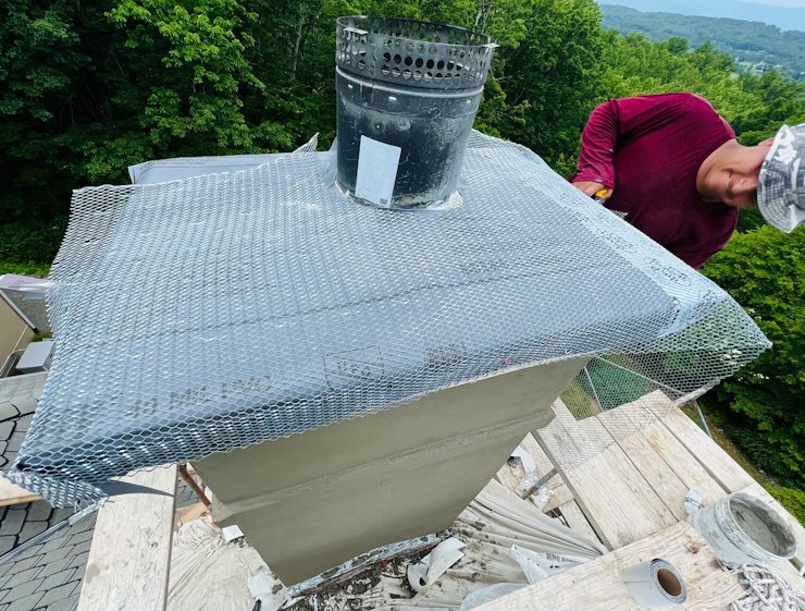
estimated depth of the person: 143.6 cm
est. distance the person seen at [688, 171] to the spot at pixel [174, 267]: 144.2 cm
the expanded metal mesh sheet range from camera: 79.8 cm
